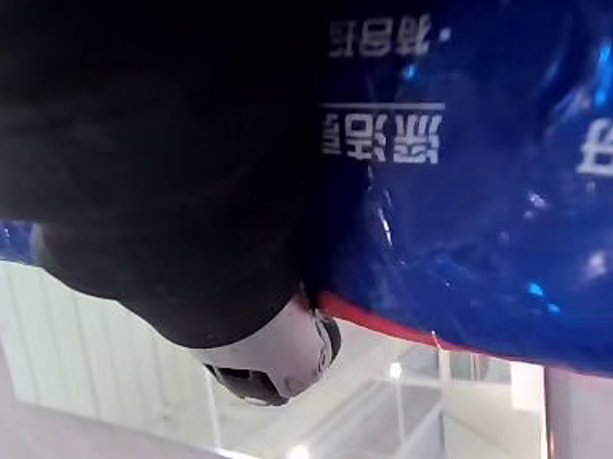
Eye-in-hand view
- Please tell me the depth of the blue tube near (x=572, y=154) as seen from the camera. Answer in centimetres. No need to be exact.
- About 5 centimetres.
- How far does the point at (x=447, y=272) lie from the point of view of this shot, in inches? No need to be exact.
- About 3 inches.
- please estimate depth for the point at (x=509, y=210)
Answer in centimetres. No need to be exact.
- About 6 centimetres.
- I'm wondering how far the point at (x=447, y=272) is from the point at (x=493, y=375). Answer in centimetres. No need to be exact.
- About 22 centimetres.
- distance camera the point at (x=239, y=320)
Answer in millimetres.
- About 75 millimetres.
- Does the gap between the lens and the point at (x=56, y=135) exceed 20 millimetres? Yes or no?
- Yes.
